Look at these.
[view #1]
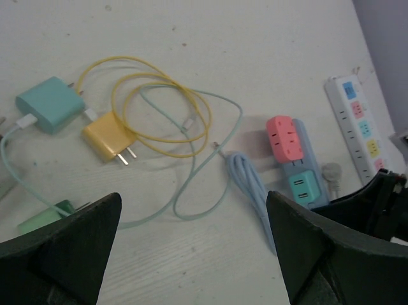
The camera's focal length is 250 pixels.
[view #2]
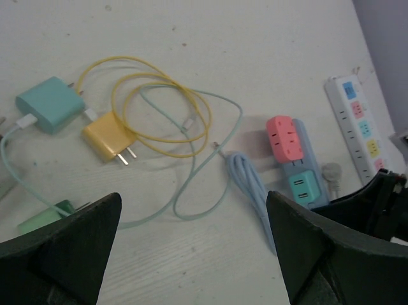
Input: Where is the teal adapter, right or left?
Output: left
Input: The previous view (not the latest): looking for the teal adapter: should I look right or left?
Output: left
